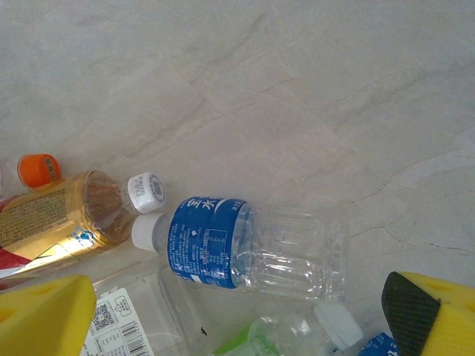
Compute the distance along the gripper's forward axis from the finger tips to the amber bottle near <67, 215>. (Unit: cm) Leave out the unit.
10.5
my fingertips and the green-labelled bottle near <297, 334>: how far apart? (Unit: cm) Leave out the unit.
16.4
Work out how far left or right the orange cap is from the claw. (Unit: cm)
left by 17.5
Left or right: which way must the jaws travel to line up with the amber bottle near <67, 215>?
left
How much reach is still needed along the approach axis to get level with the orange cap? (Unit: cm) Leave out the unit.
16.4
